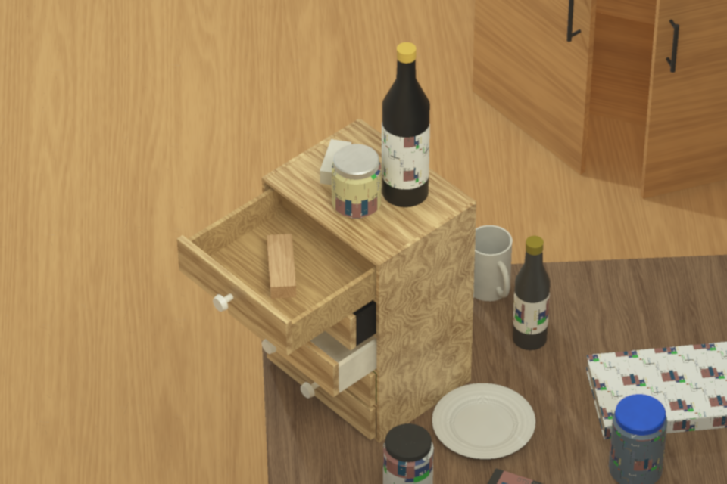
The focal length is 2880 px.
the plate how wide The plate is roughly 0.17 m across.
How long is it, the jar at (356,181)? The longest side of the jar at (356,181) is approximately 0.12 m.
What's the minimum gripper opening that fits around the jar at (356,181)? To grasp the jar at (356,181), the gripper must open about 0.08 m.
